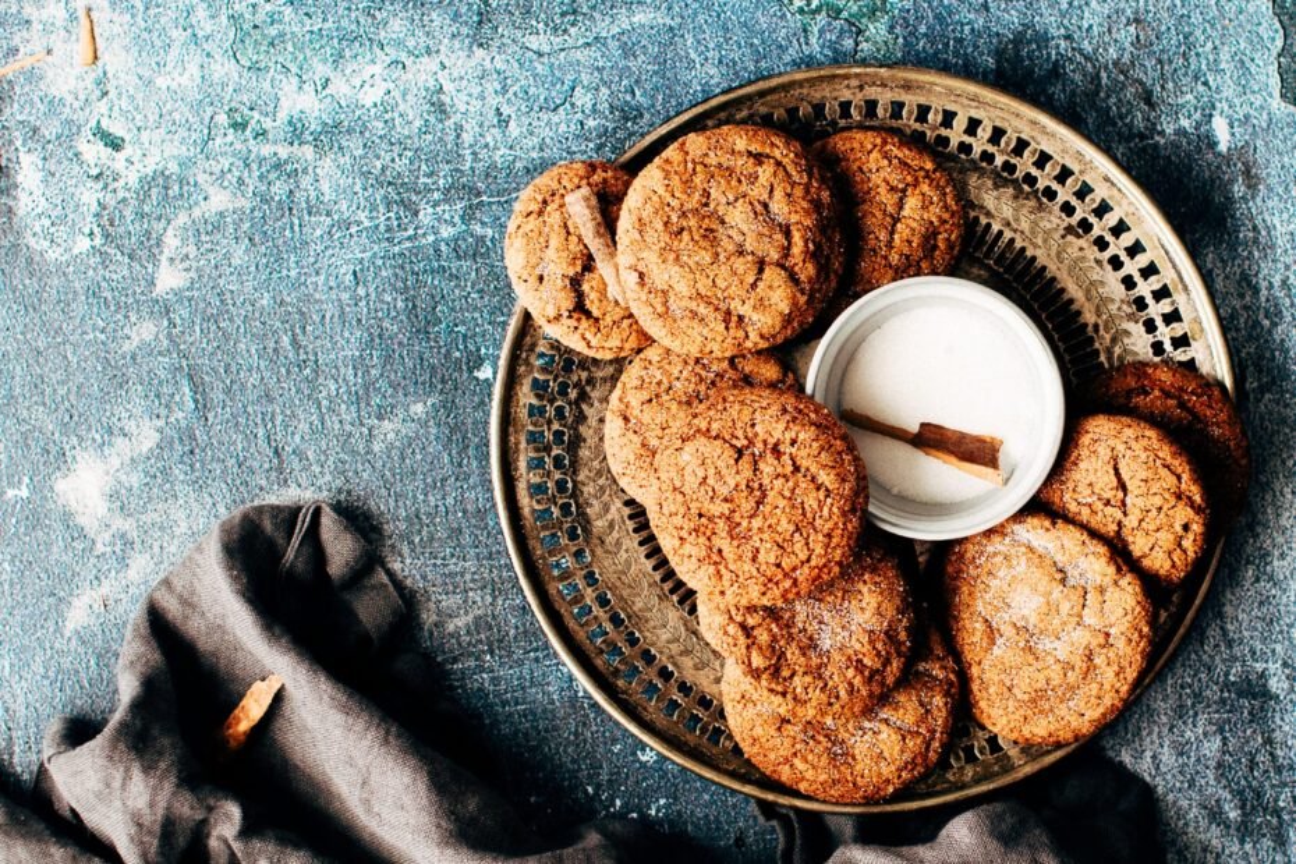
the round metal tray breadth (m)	0.270
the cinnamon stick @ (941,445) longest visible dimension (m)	0.057
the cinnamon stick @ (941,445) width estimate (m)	0.012
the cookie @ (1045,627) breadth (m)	0.079
